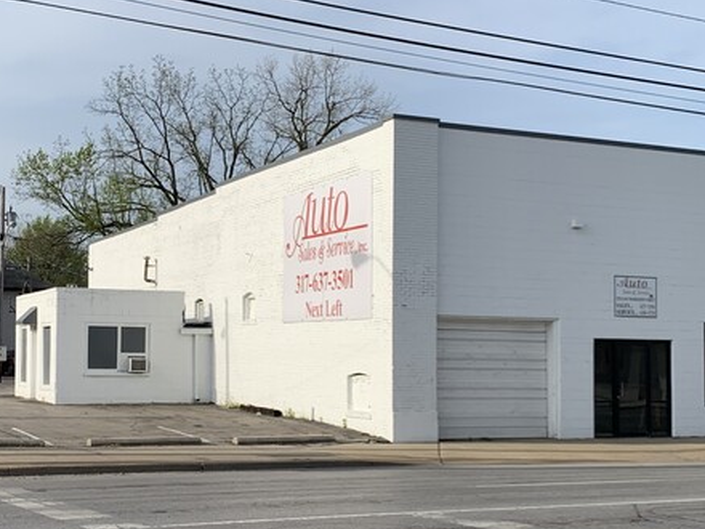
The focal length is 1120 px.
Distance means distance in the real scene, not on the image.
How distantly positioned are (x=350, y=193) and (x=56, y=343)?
10.6m

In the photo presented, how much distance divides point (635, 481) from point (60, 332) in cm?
1890

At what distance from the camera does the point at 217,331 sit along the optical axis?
32.5m

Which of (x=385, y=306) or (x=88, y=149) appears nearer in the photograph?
(x=385, y=306)

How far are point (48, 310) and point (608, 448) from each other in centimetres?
1659

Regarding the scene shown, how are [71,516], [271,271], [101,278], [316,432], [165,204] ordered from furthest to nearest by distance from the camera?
[165,204], [101,278], [271,271], [316,432], [71,516]

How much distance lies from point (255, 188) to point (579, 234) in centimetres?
937

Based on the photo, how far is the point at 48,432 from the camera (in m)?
22.7

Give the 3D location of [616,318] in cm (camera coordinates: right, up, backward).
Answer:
(591, -122, -2560)

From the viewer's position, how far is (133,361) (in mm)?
31518

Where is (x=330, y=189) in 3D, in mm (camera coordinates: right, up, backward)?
(-509, 1718, -26037)

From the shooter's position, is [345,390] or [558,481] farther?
[345,390]

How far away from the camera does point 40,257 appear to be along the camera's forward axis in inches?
2612

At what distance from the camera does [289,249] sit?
92.8 ft

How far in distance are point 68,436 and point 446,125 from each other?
1019 cm

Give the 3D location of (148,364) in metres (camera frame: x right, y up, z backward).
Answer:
(-5.84, -2.86, -31.71)

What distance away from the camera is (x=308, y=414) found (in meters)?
26.7

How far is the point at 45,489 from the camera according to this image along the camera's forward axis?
1461 cm

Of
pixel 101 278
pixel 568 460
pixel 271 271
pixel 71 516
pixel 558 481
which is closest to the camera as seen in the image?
pixel 71 516

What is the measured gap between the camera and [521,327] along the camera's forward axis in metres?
25.0

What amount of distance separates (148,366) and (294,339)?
6.07 meters

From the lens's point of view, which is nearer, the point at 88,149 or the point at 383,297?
the point at 383,297

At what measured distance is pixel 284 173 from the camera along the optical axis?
2882cm
